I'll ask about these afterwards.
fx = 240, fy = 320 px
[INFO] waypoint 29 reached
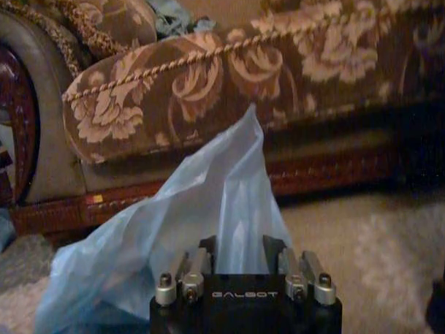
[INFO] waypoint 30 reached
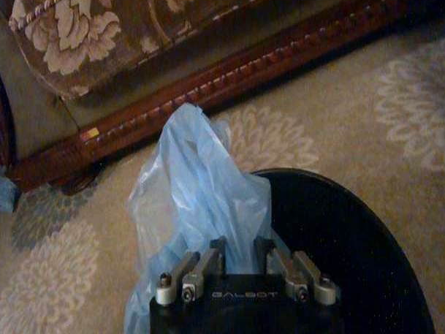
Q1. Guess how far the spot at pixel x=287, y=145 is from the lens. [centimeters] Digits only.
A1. 63.7

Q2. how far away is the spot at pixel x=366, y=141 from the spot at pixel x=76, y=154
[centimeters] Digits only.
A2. 81.7

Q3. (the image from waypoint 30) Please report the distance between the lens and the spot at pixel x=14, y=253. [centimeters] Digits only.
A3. 76.1

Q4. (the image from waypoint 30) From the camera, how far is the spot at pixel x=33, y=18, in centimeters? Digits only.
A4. 49.0

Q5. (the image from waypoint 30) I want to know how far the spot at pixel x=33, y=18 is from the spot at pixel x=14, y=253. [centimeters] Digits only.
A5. 58.7

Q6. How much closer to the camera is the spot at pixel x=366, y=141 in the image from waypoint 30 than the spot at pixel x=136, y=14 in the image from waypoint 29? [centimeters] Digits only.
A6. 26.6

